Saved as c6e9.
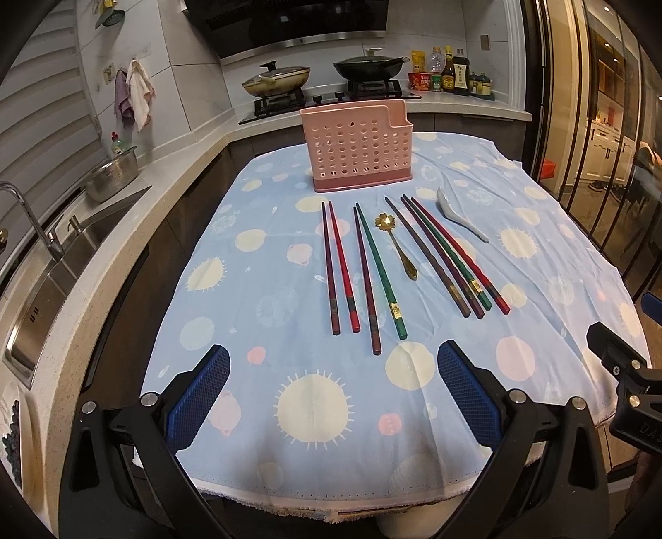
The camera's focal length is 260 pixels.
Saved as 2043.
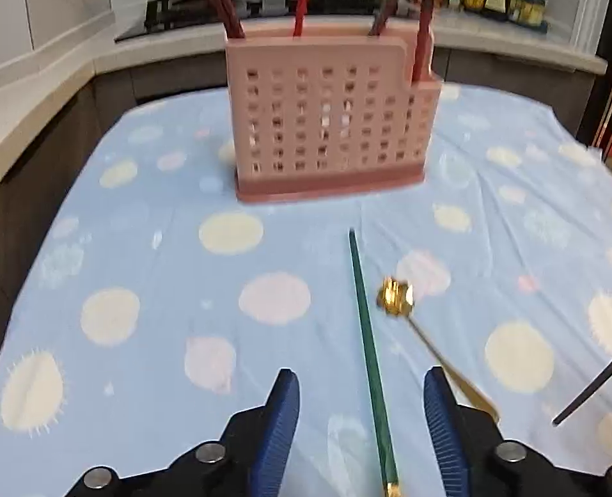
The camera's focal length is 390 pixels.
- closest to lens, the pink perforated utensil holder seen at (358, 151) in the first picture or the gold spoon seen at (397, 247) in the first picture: the gold spoon
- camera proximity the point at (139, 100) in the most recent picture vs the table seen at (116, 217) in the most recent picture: the table seen at (116, 217) in the most recent picture
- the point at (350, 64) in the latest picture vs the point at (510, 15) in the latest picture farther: the point at (510, 15) in the latest picture
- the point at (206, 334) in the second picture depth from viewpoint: 9.7 inches
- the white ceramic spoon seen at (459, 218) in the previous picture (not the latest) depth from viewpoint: 12.8 inches
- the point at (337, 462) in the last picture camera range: 7.3 inches
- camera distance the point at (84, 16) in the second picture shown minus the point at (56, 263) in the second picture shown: 21.9 inches
